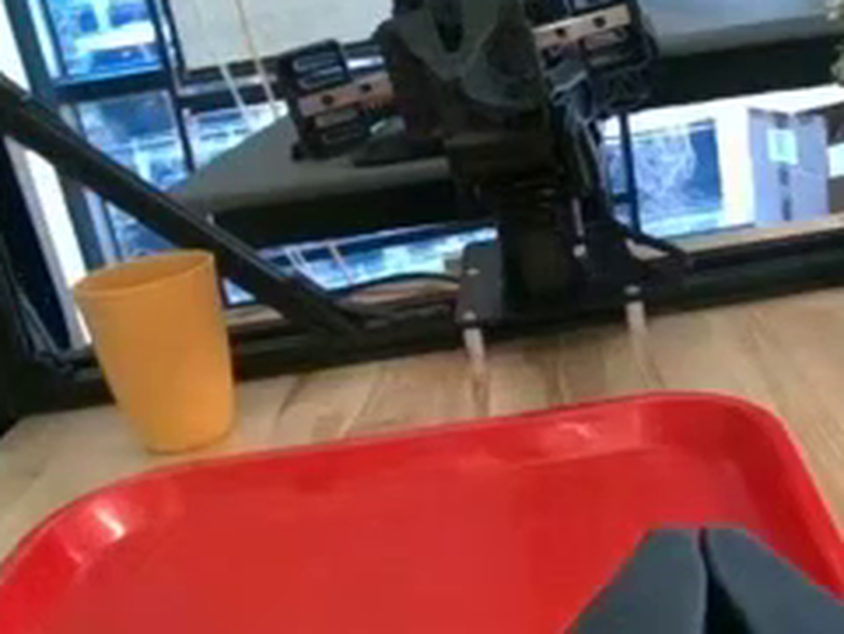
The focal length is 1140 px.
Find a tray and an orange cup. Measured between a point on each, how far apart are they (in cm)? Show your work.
Tray: pixel (264, 625), depth ≈ 45.7 cm
Orange cup: pixel (145, 299), depth ≈ 62.1 cm
Gap across the image ≈ 18.2 cm
Depth gap = 62.1 − 45.7 = 16.4 cm
Distance = √(gap across the image² + depth gap²) = √(18.2² + 16.4²) = 24.5 cm
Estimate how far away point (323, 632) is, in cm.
44.6
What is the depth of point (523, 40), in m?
0.553
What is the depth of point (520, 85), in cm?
56.4
